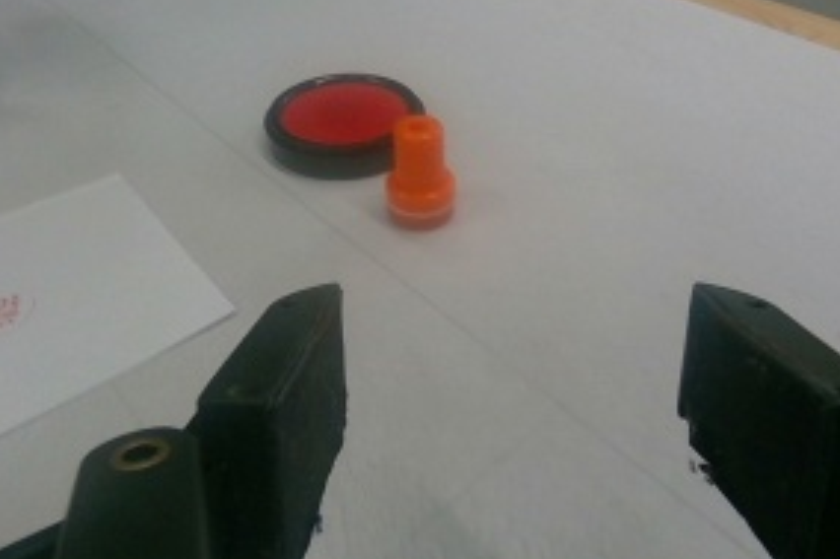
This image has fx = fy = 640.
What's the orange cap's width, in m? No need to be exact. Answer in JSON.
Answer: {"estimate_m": 0.02}
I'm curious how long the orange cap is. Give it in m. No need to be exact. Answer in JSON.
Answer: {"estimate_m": 0.04}
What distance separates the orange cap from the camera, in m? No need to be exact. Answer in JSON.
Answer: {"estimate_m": 0.23}
